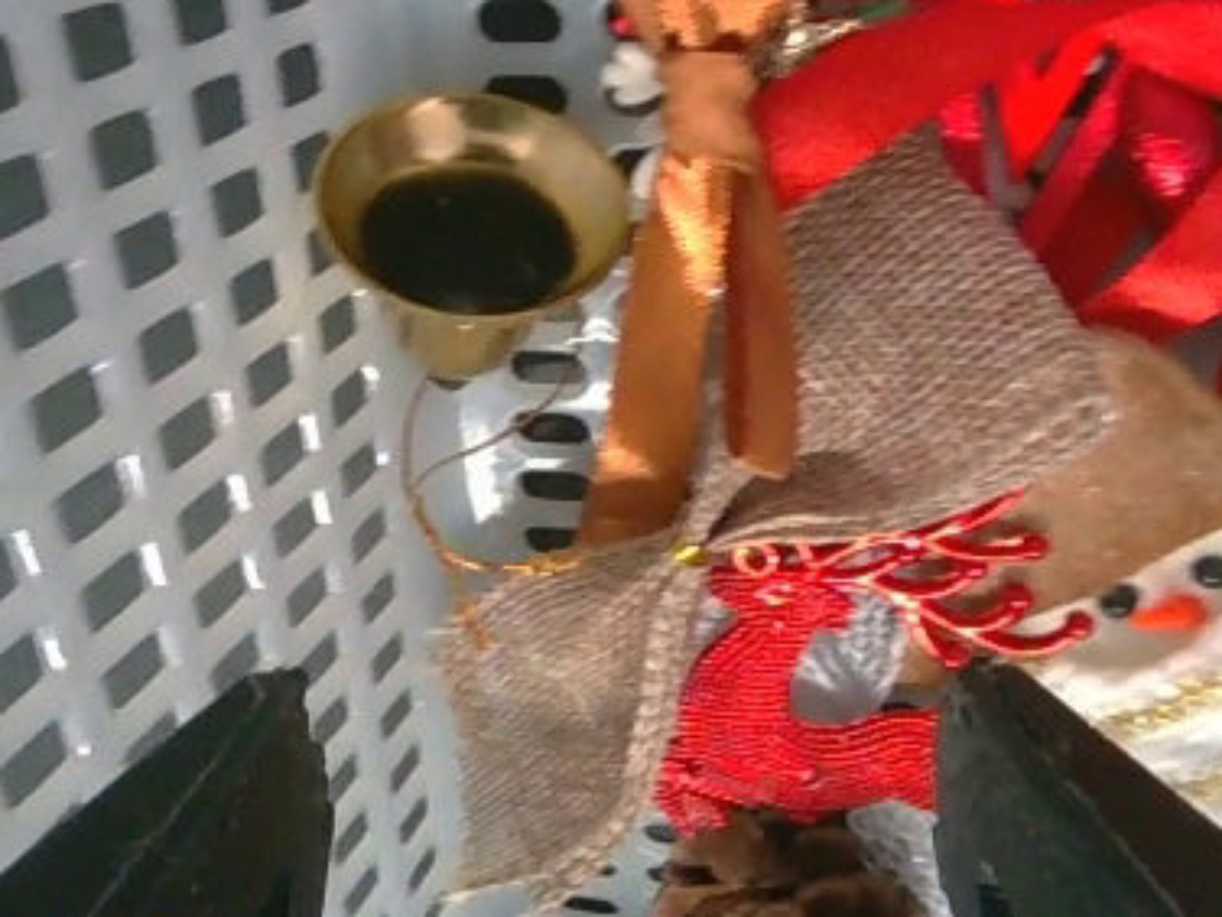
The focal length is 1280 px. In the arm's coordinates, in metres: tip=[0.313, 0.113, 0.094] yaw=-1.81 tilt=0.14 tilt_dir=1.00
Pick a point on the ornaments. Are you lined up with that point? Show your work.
Ornaments: pixel (869, 391)
Where the gripper would land: (691, 388)
Gap right in the picture ≈ 0.020 m
Gap up in the picture ≈ 0.002 m
Picture right, in the arm's axes = (cos(yaw), sin(yaw)) = (cos(-1.81), sin(-1.81)) = (-0.237, -0.972)
Picture up, in the arm's axes = (-sin(yaw), cos(yaw)) = (0.972, -0.237)
Move = gap right × picture right + gap up × picture up = 0.020 × (-0.237, -0.972) + 0.002 × (0.972, -0.237) = (-0.003, -0.020) m
Target = tip + move = (0.313, 0.113) + (-0.003, -0.020) = (0.310, 0.093) m
Length of the move = √((-0.003)² + (-0.020)²) = 0.02022 m
Lined up (within 0.02 m)? 0.02022 ≥ 0.02, so no
